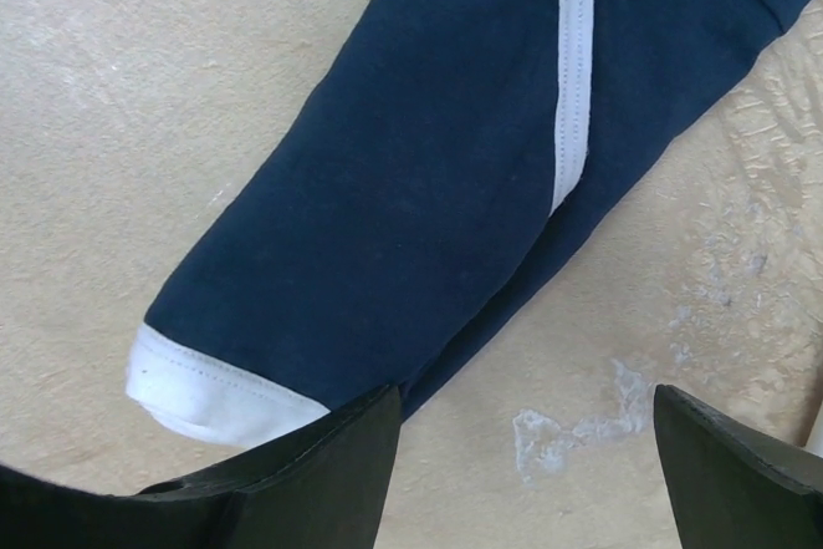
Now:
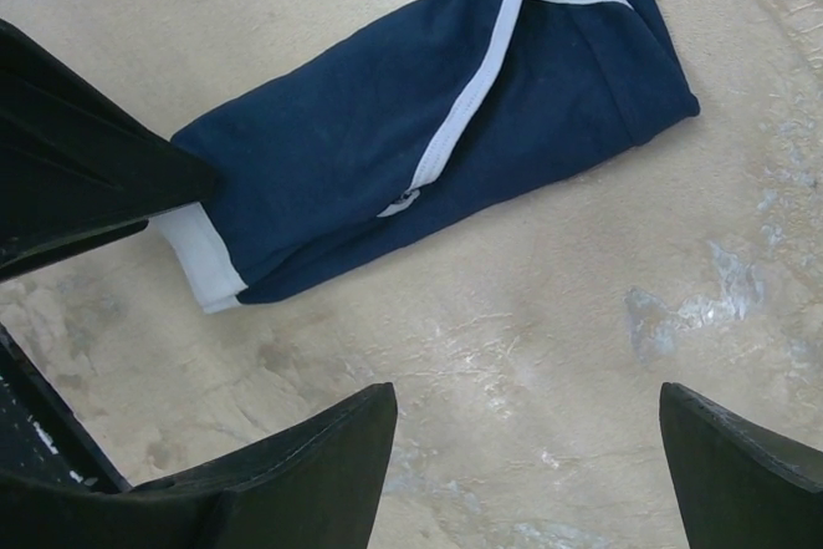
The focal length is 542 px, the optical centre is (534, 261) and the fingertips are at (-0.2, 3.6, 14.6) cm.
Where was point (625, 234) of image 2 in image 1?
[522, 352]
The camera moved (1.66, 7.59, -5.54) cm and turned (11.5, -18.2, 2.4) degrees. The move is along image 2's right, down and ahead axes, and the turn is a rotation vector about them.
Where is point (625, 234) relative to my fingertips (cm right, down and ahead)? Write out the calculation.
Match in image 1: (522, 352)
Lens distortion: small
Corrected for the turn = (522, 352) rotated by (-11.5, 18.2, -2.4) degrees = (711, 474)
Disparity in y = 474 - 234 = 240 px
Pixels from centre = 474 - 261 = 213 px
Depth = (focal length * move down - pixels from centre * move ahead) / disparity = (542 * 7.59 - 213 * (-5.54)) / 240 = (4113.78 - (-1180.02)) / 240 = 5293.8 / 240 = 22.1 cm
Right of the camera = (x - centre x) * depth / focal length = (625 - 534) * 22.1 / 542 = 3.7 cm
Down from the camera = (y - centre y) * depth / focal length = (234 - 261) * 22.1 / 542 = -1.1 cm
Offset = (right, down, depth) - fingertips = (3.7, -1.1, 22.1) - (-0.2, 3.6, 14.6) = (3.9, -4.7, 7.5) cm
Between the fingers? no
